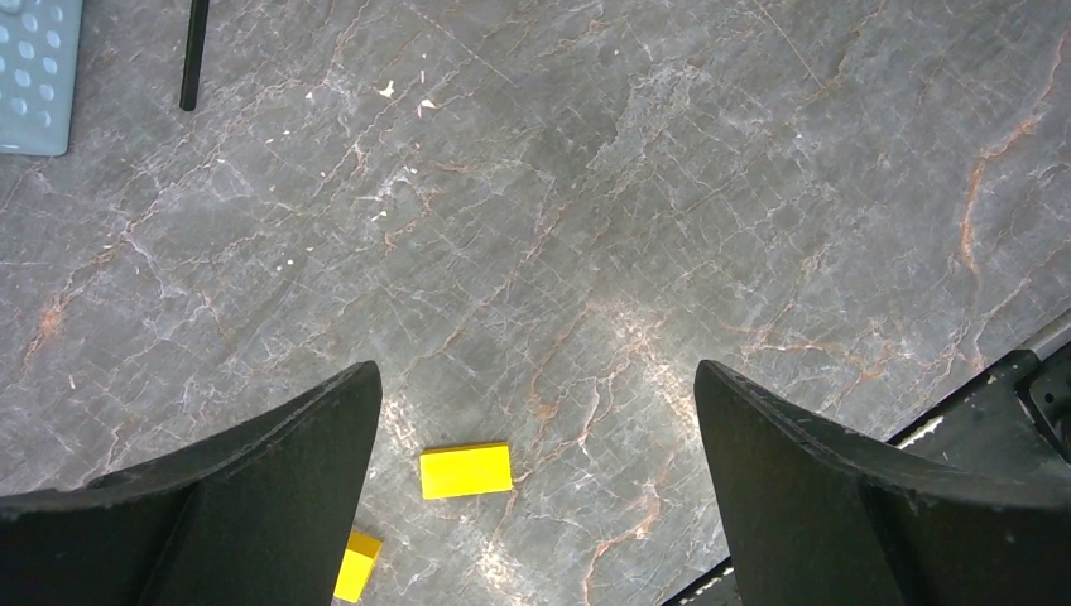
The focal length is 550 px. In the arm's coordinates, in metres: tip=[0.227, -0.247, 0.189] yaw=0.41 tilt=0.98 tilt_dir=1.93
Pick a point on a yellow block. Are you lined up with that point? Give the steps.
Yellow block: at (462, 470)
Spot straight below the gripper: (518, 364)
Gap right in the picture: about -0.032 m
Gap up in the picture: about -0.058 m
Picture right, in the arm's axes = (cos(yaw), sin(yaw)) = (cos(0.41), sin(0.41)) = (0.917, 0.399)
Picture up, in the arm's axes = (-sin(yaw), cos(yaw)) = (-0.399, 0.917)
Move = gap right * picture right + gap up * picture up = -0.032 * (0.917, 0.399) + (-0.058) * (-0.399, 0.917) = (-0.006, -0.066) m
Target = tip + move = (0.227, -0.247) + (-0.006, -0.066) = (0.221, -0.313) m
Length of the move = sqrt((-0.006)^2 + (-0.066)^2) = 0.066 m
Lined up (within 0.02 m)? 0.066 >= 0.02, so no
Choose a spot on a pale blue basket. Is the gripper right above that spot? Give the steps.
Pale blue basket: at (46, 43)
Spot straight below the gripper: (518, 364)
Gap right in the picture: about -0.251 m
Gap up in the picture: about 0.172 m
Picture right, in the arm's axes = (cos(yaw), sin(yaw)) = (cos(0.41), sin(0.41)) = (0.917, 0.399)
Picture up, in the arm's axes = (-sin(yaw), cos(yaw)) = (-0.399, 0.917)
Move = gap right * picture right + gap up * picture up = -0.251 * (0.917, 0.399) + 0.172 * (-0.399, 0.917) = (-0.299, 0.058) m
Target = tip + move = (0.227, -0.247) + (-0.299, 0.058) = (-0.072, -0.189) m
Length of the move = sqrt((-0.299)^2 + 0.058^2) = 0.305 m
Lined up (within 0.02 m)? 0.305 >= 0.02, so no
